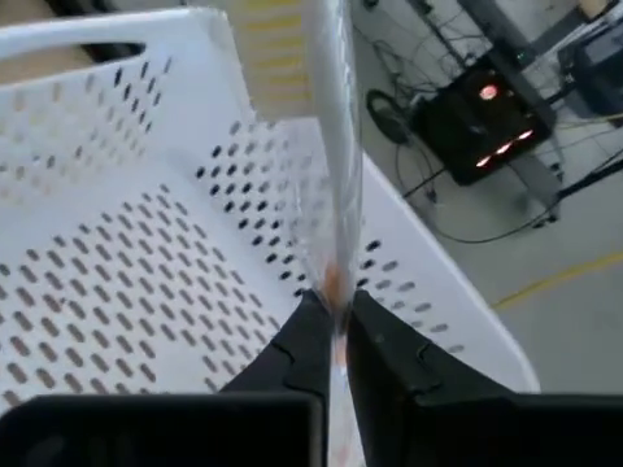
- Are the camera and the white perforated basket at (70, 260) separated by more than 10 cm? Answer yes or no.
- Yes.
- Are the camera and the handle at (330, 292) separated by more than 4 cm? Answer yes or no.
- Yes.
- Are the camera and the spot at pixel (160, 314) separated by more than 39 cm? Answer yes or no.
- No.
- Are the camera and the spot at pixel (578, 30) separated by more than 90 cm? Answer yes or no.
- Yes.
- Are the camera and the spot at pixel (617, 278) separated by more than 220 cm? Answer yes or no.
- Yes.
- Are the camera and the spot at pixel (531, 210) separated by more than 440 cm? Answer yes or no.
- No.
